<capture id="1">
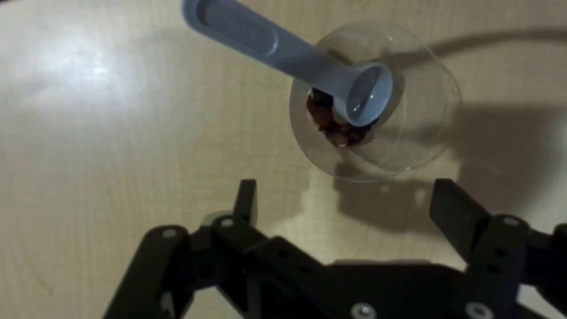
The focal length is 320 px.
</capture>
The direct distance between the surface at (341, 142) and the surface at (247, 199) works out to 10.9 cm.
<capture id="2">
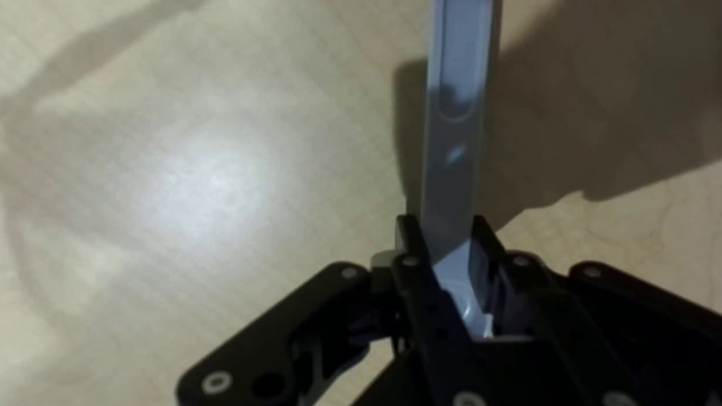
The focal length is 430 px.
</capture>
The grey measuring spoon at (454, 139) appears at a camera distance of 14.8 cm.
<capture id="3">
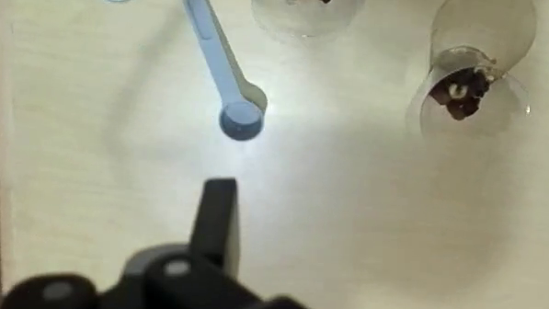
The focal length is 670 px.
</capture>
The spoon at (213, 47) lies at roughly 58.7 cm from the camera.
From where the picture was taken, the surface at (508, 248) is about 70.4 cm away.
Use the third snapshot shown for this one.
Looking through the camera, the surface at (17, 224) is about 71.9 cm away.
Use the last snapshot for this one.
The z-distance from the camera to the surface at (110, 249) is 73.0 cm.
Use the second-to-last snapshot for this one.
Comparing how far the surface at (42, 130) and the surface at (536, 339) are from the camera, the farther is the surface at (42, 130).
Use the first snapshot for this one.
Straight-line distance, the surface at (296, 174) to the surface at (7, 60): 22.7 cm.
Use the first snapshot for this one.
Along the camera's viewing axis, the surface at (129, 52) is 23.7 cm out.
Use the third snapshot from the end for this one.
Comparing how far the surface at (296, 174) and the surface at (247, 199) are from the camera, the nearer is the surface at (247, 199).
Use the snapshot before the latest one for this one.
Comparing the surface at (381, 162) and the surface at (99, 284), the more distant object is the surface at (99, 284).
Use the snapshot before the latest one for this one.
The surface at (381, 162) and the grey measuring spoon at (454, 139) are 3.2 cm apart.
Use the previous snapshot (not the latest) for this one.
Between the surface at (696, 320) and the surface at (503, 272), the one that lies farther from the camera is the surface at (503, 272).
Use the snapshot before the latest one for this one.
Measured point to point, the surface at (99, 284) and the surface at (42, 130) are 7.2 cm apart.
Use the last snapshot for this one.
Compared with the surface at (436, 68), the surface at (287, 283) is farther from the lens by 15.1 cm.
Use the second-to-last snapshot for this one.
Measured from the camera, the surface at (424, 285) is 11.1 cm away.
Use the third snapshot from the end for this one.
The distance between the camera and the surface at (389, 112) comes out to 24.8 cm.
